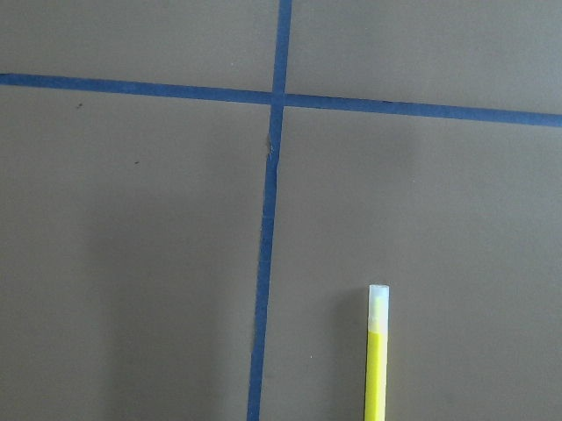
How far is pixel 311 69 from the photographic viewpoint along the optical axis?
327mm

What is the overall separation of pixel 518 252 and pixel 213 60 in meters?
0.291

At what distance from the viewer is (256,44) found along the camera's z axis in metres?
0.327

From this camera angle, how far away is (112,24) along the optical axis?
32.6 centimetres

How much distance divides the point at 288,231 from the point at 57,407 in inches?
9.23

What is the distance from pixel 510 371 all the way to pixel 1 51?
0.487 metres

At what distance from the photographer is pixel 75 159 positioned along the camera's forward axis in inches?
12.85

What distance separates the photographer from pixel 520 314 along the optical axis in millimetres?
330

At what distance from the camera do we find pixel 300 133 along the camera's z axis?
32.8 cm

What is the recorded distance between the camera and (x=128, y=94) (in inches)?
12.85

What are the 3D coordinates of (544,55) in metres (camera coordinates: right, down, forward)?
(0.214, -0.125, 0.329)

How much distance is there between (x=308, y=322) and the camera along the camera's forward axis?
0.328 meters

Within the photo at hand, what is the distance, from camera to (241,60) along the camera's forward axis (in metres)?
0.327

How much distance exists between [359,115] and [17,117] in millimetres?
276

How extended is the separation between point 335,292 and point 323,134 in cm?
12.8

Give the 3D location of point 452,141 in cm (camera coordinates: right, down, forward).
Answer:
(13.8, -5.5, 32.9)

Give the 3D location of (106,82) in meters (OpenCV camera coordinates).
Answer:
(-0.141, -0.102, 0.326)

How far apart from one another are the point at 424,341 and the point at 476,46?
0.243 m
